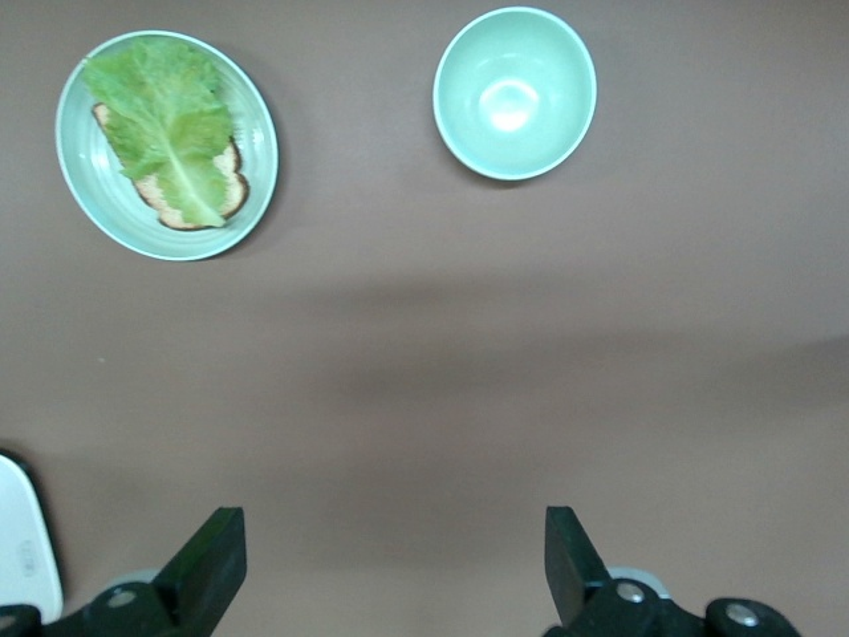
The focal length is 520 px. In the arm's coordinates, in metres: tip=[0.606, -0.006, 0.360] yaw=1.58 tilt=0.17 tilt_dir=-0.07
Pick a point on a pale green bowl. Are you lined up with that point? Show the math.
Pale green bowl: at (514, 85)
Where the gripper would land: (422, 291)
Offset right in the image ≈ 0.088 m
Offset up in the image ≈ 0.189 m
Image right, in the arm's axes = (cos(yaw), sin(yaw)) = (cos(1.58), sin(1.58)) = (-0.009, 1.000)
Image up, in the arm's axes = (-sin(yaw), cos(yaw)) = (-1.000, -0.009)
Move = offset right × image right + offset up × image up = 0.088 × (-0.009, 1.000) + 0.189 × (-1.000, -0.009) = (-0.190, 0.086) m
Target = tip + move = (0.606, -0.006) + (-0.190, 0.086) = (0.416, 0.080) m
Distance to move = √((-0.190)² + 0.086²) = 0.209 m
Lined up (within 0.02 m)? 0.209 ≥ 0.02, so no
